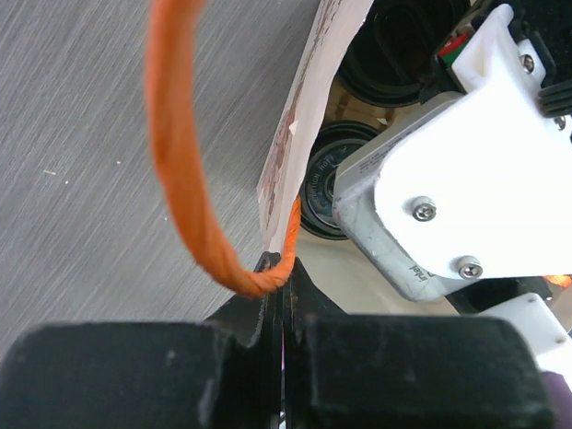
Question: Please report the distance between the lens and the surface at (234, 76). Measure in centimetres. Digits only.
Answer: 35.0

Question: Please report the distance between the lens and the surface at (259, 379). Measure in centimetres. Digits only.
Answer: 5.5

Question: Please report the distance between the lens and the surface at (561, 98). Measure in centimetres. Digits only.
Answer: 9.1

Question: Please report the distance between the lens and the surface at (43, 123). Measure in centimetres. Digits only.
Answer: 34.3

Question: Please report the distance between the lens and the surface at (321, 236). Measure in centimetres. Digits only.
Answer: 26.8

Question: Please report the distance between the lens and the surface at (73, 384). Measure in centimetres. Digits only.
Answer: 3.1

Question: Quick one: depth of the surface at (68, 48), in centimetres? Digits only.
Answer: 32.7

